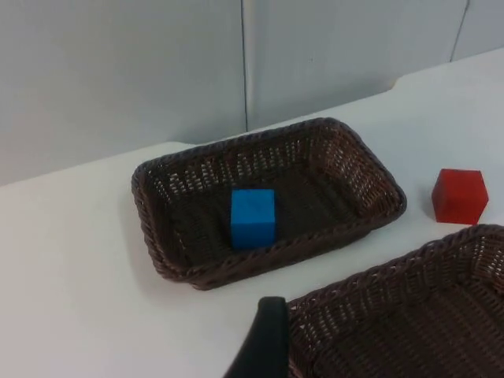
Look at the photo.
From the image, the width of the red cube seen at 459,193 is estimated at 6.8 centimeters.
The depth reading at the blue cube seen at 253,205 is 54.6 centimeters.
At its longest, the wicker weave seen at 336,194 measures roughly 29.3 centimeters.
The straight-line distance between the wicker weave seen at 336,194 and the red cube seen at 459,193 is 14.6 centimeters.
